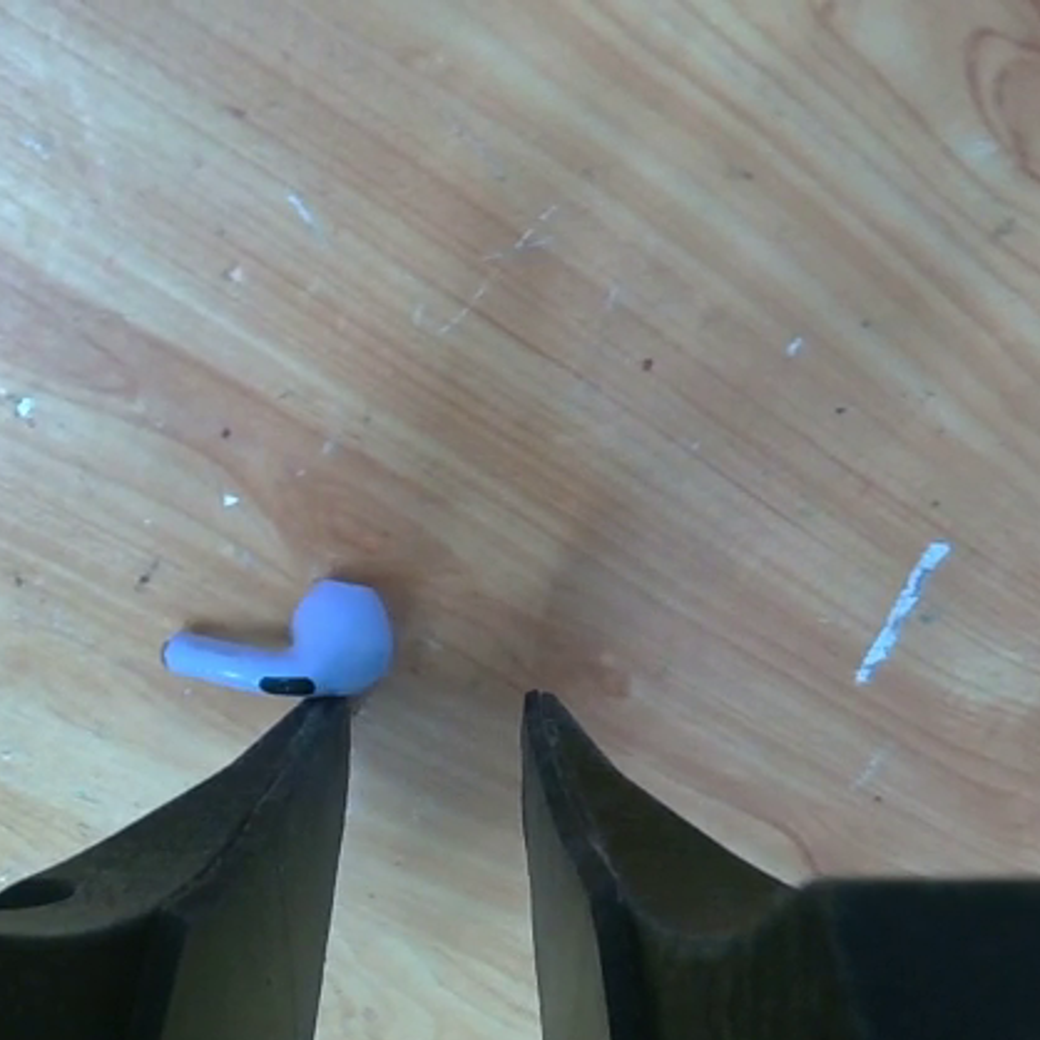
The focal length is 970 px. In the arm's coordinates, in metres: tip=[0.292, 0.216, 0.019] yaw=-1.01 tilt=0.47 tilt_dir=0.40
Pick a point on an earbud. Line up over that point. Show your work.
Earbud: at (342, 653)
Going straight down, the gripper lands at: (432, 703)
Error right in the picture ≈ -0.013 m
Error up in the picture ≈ 0.013 m
Picture right, in the arm's axes = (cos(yaw), sin(yaw)) = (cos(-1.01), sin(-1.01)) = (0.532, -0.847)
Picture up, in the arm's axes = (-sin(yaw), cos(yaw)) = (0.847, 0.532)
Move = error right * picture right + error up * picture up = -0.013 * (0.532, -0.847) + 0.013 * (0.847, 0.532) = (0.004, 0.018) m
Goal = tip + move = (0.292, 0.216) + (0.004, 0.018) = (0.296, 0.234) m
Distance to move = sqrt(0.004^2 + 0.018^2) = 0.018 m
Lined up before moving (within 0.02 m)? 0.018 < 0.02, so yes
